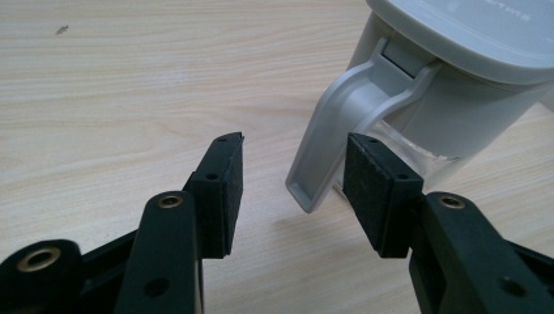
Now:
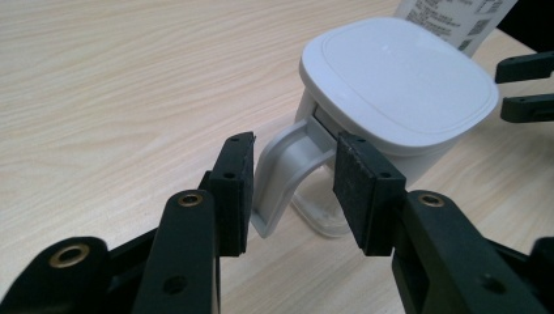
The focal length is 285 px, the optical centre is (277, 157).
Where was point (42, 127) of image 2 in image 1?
[219, 87]
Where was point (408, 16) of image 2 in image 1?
out of view
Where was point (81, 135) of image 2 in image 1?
[252, 100]
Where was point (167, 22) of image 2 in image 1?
[322, 20]
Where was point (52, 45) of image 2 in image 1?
[226, 22]
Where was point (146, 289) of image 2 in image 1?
on the gripper
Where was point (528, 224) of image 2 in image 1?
out of view
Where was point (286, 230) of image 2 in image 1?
hidden
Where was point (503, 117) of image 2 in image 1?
out of view
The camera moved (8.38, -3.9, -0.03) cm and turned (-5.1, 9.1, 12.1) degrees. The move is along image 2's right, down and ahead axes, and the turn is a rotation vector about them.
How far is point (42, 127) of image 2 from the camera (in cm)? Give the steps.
In image 1: (219, 87)
Lens distortion: small
With the camera's turn undone = (219, 87) rotated by (5.1, -9.1, -12.1) degrees = (150, 75)
Disparity in x = 150 − 42 = 108 px
Pixels from centre = 150 − 277 = -127 px
Depth = (focal length × move right − pixels from centre × move ahead) / disparity = (285 × 8.38 − (-127) × (-0.03)) / 108 = (2388.3 − 3.81) / 108 = 2384.49 / 108 = 22.1 cm
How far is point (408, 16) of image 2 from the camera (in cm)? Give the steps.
In image 1: out of view, so can't triangulate
Depth ≈ 26.2 cm
